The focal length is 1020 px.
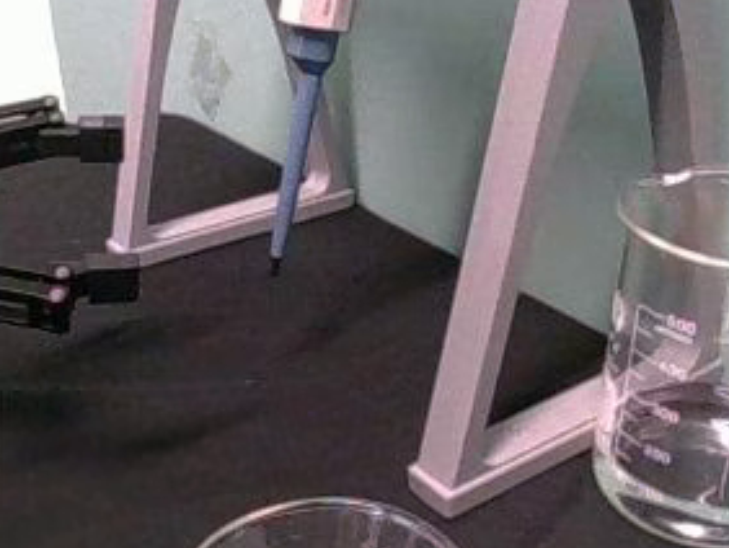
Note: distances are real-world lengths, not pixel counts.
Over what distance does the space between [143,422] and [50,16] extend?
756 mm

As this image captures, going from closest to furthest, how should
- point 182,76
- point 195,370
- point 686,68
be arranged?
point 686,68, point 195,370, point 182,76

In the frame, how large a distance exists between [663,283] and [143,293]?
31.0cm

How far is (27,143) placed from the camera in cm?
40.1

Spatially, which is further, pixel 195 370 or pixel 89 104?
pixel 89 104

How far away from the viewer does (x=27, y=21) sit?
3.527ft

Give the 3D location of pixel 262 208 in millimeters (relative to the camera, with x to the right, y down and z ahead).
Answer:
(-65, -41, 648)

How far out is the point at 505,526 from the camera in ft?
1.264

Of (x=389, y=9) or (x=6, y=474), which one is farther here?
(x=389, y=9)

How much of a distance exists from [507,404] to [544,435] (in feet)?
0.139

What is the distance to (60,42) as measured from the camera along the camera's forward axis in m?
1.082

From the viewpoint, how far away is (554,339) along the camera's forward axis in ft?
1.684

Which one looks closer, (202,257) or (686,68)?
(686,68)

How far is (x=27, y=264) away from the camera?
1.139 ft

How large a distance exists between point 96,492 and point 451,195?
0.287 meters

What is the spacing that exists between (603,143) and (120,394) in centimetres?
25.5

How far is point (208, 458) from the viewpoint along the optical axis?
16.60 inches

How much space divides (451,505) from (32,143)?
217mm

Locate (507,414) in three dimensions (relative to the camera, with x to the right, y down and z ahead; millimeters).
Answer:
(63, 63, 452)

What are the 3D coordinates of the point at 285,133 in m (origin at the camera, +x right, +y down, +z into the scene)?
(-0.057, -0.099, 0.739)

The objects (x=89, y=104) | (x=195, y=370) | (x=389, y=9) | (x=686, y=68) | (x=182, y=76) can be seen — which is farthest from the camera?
(x=89, y=104)

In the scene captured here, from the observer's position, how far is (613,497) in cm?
39.0

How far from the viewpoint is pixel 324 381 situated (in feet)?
1.568
